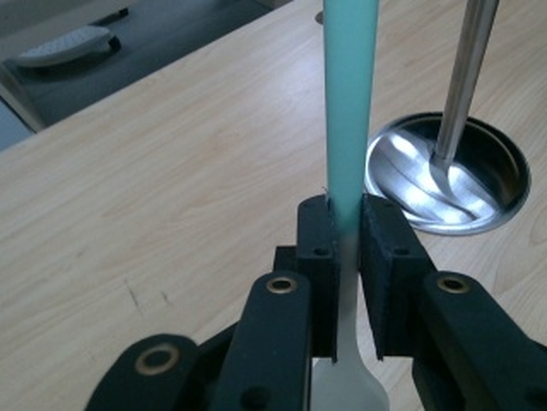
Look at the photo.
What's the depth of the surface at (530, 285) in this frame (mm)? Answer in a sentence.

The depth at the surface at (530, 285) is 252 mm.

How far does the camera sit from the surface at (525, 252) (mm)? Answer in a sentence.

The distance from the camera to the surface at (525, 252) is 266 mm.

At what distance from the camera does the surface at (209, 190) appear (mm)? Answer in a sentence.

Along the camera's viewing axis, the surface at (209, 190) is 362 mm out.

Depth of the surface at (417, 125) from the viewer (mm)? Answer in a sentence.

The surface at (417, 125) appears at a camera distance of 359 mm.

